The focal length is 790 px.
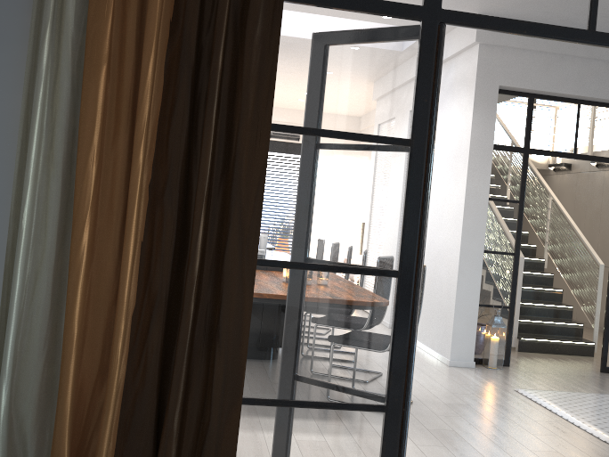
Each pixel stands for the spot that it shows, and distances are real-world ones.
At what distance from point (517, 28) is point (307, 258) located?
1242mm

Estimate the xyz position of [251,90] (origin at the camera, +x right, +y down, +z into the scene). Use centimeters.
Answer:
(-17, -46, 260)

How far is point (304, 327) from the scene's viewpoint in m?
3.03

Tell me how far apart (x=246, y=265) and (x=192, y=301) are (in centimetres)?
21

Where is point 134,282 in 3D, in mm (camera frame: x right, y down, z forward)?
(-559, 178, 2634)

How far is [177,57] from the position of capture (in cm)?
263

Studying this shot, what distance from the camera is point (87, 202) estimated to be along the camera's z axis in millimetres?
2564

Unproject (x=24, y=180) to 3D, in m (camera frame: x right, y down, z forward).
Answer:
(-0.89, -0.15, 2.54)

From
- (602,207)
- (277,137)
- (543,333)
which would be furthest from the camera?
(602,207)

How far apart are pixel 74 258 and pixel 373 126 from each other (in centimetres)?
122

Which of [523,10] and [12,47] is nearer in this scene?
[12,47]

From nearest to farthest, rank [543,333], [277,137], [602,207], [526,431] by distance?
[277,137] < [526,431] < [543,333] < [602,207]

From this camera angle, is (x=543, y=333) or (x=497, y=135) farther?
(x=543, y=333)

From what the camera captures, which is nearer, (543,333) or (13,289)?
(13,289)

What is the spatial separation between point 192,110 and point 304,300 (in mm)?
855

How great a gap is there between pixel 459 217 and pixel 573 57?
1.93 meters

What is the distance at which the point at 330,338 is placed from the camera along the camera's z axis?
304cm

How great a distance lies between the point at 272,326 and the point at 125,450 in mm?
698

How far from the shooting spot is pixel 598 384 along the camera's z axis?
23.7 ft

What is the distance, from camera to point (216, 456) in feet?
8.37

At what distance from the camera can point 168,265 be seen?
2.62m

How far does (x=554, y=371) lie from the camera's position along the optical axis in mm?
7674

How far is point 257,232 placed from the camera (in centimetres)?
258
